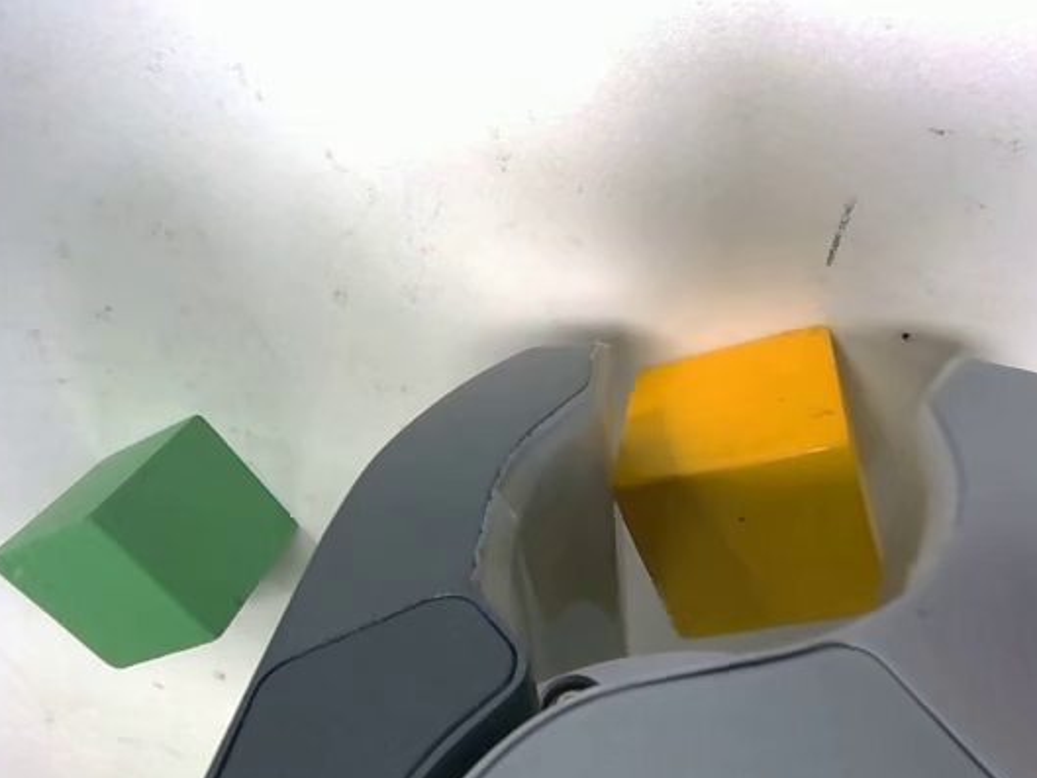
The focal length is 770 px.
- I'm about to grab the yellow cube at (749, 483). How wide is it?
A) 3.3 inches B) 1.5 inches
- B
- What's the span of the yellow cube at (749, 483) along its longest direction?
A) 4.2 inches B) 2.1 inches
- B
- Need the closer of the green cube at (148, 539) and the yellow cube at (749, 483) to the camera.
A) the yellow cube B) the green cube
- A
